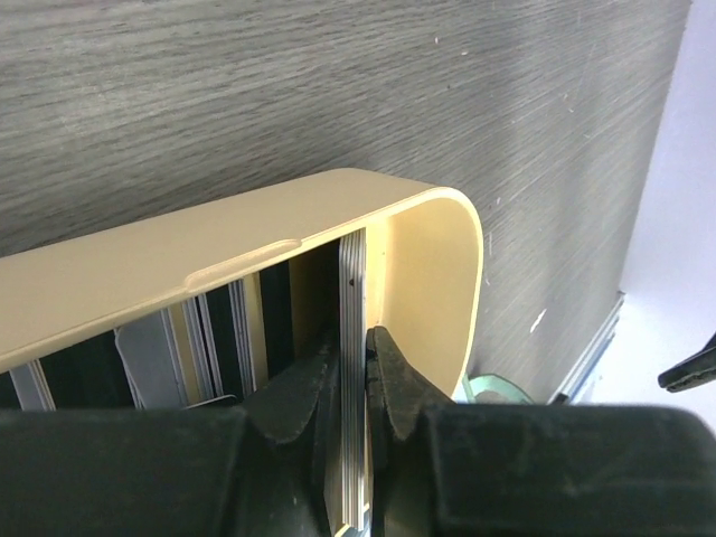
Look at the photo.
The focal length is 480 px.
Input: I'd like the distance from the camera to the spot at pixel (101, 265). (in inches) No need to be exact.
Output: Roughly 3 in.
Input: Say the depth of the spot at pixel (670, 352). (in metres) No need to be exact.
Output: Roughly 0.66 m.
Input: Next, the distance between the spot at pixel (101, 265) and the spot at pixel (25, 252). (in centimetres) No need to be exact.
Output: Roughly 2 cm.
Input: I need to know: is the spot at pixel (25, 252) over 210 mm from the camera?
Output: Nope.
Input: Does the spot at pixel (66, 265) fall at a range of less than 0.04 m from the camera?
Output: Nope.
